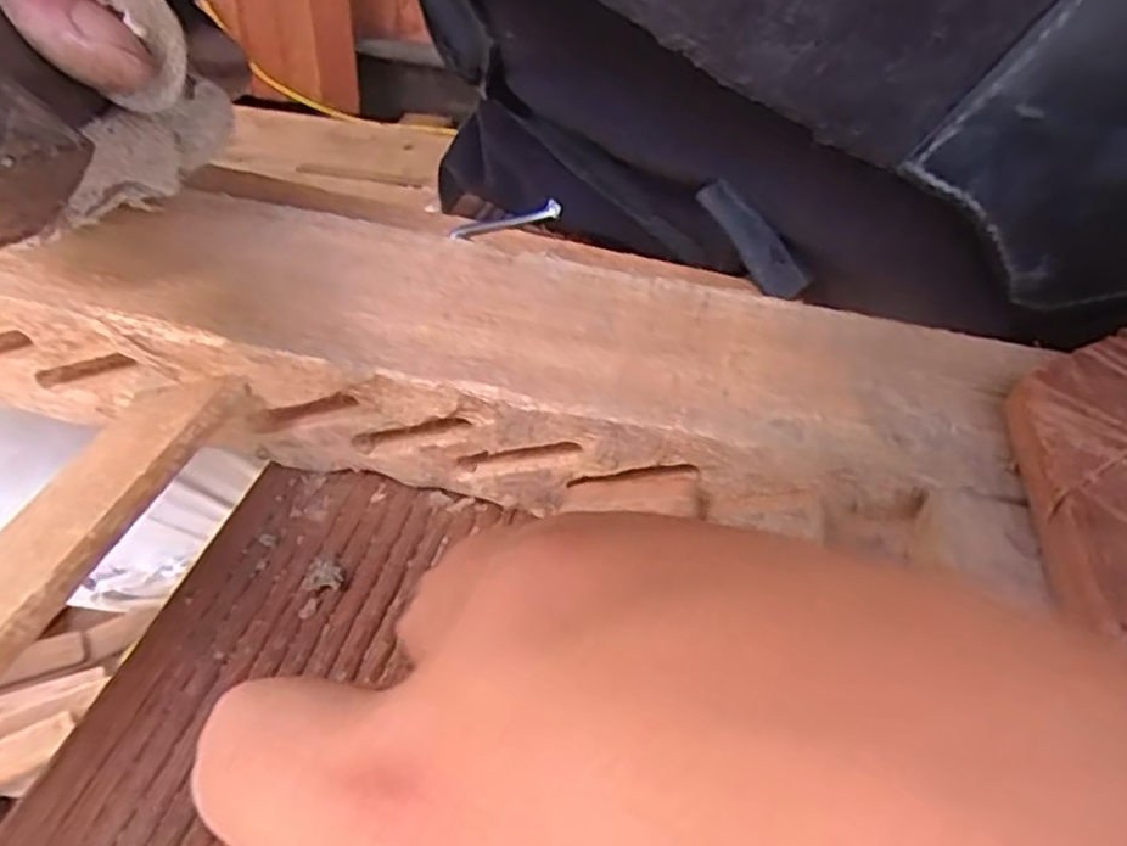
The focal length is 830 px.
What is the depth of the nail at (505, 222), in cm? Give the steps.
Edge pixels: (450, 237), (561, 208)
Actual span: about 3.4 cm
Span in the image = sqrt((561 - 450)^2 + (237 - 208)^2) = 115 px
Depth = focal length * actual span / span in the image = 830 * 3.4 / 115 = 24.5 cm
